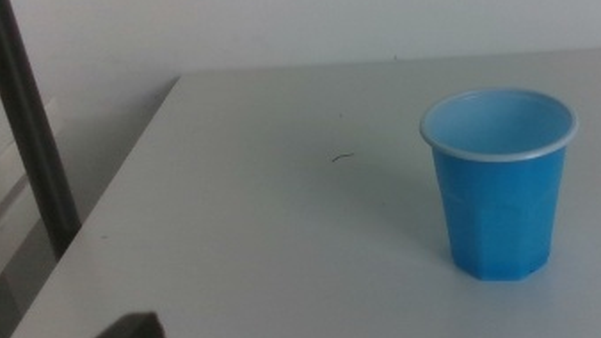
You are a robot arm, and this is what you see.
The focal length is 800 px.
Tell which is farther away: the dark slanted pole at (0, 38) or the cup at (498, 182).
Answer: the dark slanted pole
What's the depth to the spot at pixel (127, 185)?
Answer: 52.1cm
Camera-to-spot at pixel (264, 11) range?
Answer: 63.8cm
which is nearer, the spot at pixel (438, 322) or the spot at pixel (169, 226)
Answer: the spot at pixel (438, 322)
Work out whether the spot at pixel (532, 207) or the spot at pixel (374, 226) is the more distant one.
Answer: the spot at pixel (374, 226)
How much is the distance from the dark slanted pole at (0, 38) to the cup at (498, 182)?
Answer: 29.6cm
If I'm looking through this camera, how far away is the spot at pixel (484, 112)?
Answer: 39.1cm
